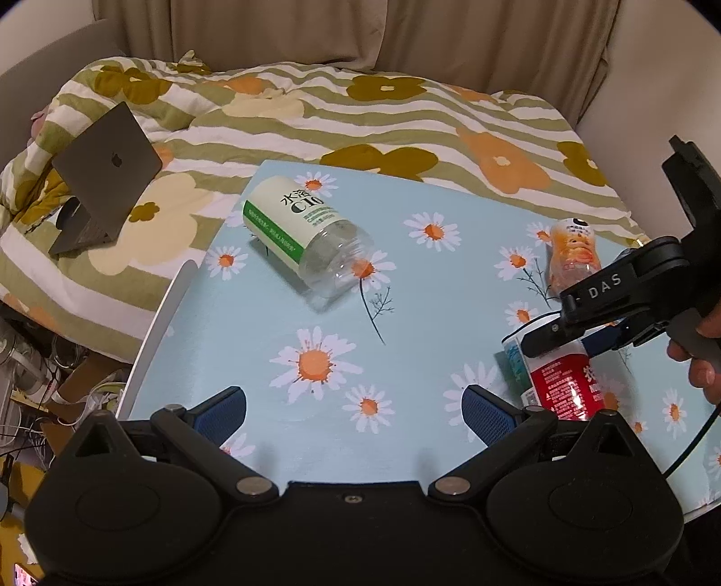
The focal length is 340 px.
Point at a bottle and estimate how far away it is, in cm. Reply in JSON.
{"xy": [319, 244], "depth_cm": 24.4}
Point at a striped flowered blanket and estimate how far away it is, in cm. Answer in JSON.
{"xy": [507, 147], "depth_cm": 81.0}
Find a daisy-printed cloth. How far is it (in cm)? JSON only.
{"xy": [354, 385], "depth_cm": 24.3}
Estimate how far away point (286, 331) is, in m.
0.26
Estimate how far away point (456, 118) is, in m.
0.81
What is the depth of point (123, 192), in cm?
53.2
